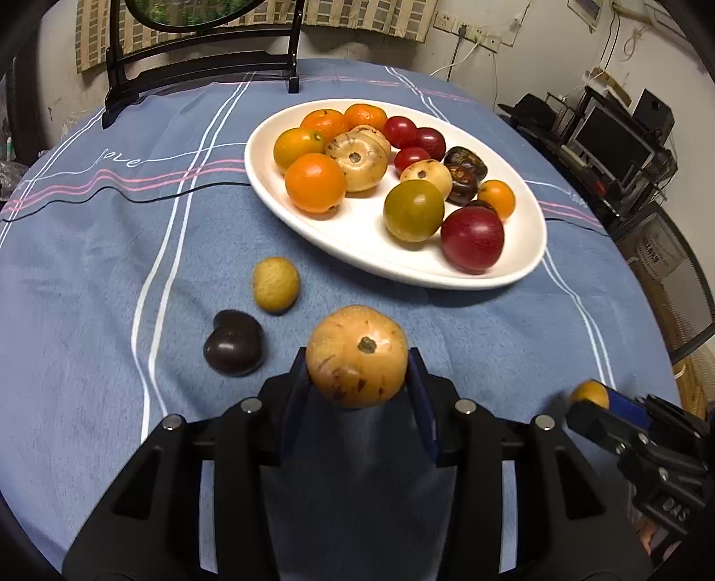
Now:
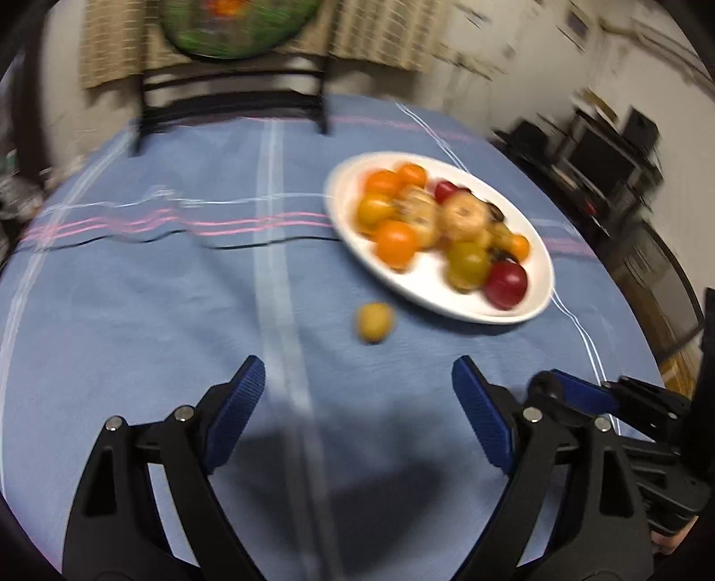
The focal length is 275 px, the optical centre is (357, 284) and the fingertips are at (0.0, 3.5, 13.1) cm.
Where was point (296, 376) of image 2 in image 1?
[151, 334]
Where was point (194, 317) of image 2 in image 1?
[89, 268]
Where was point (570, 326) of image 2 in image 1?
[570, 307]
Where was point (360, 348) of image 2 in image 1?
[245, 309]
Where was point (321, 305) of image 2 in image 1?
[212, 256]
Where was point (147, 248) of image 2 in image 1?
[81, 208]
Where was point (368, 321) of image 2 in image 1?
[263, 276]
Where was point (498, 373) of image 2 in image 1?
[446, 360]
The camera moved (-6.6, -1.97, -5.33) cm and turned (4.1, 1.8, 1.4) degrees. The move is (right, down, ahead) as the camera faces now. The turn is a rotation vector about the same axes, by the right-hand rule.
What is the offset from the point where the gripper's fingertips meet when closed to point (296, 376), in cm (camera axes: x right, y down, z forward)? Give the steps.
Same point in image 1: (151, 334)
Lens distortion: too large to triangulate
Estimated depth ≈ 16.1 cm
Right of the camera ≈ -3.8 cm
Down from the camera ≈ 5.7 cm
From the fingertips = (right, down, depth) − fingertips = (-3.8, 5.7, 16.1) − (0.0, 3.5, 13.1) = (-3.8, 2.2, 3.0) cm
Would closing now pinch that exact spot? no
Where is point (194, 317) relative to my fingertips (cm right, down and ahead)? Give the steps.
Same point in image 1: (89, 268)
Lens distortion: too large to triangulate
Estimated depth ≈ 16.4 cm
Right of the camera ≈ -11.1 cm
Down from the camera ≈ 2.3 cm
From the fingertips = (right, down, depth) − fingertips = (-11.1, 2.3, 16.4) − (0.0, 3.5, 13.1) = (-11.1, -1.2, 3.3) cm
Would closing now pinch that exact spot? no
